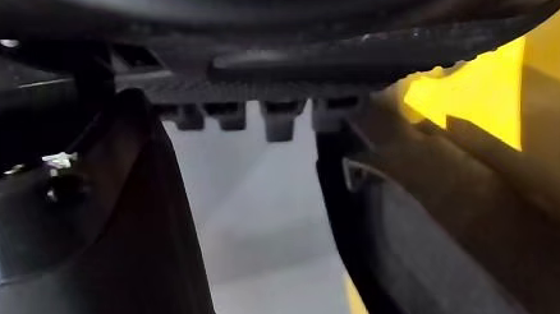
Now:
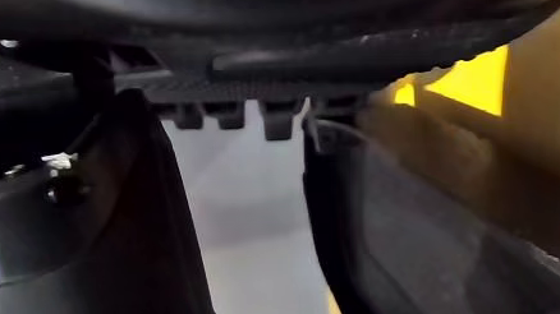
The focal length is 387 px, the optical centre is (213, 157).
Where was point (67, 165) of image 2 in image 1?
on the gripper
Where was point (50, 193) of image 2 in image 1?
on the gripper
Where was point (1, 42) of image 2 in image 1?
on the gripper
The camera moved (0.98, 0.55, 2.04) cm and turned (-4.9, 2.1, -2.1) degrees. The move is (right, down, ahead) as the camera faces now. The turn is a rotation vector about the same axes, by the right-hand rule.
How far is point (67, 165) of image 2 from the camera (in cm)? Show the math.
Same point in image 1: it moves with the camera, so can't triangulate
Estimated depth ≈ 6.1 cm
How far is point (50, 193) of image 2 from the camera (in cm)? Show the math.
Same point in image 1: it moves with the camera, so can't triangulate
Estimated depth ≈ 5.9 cm
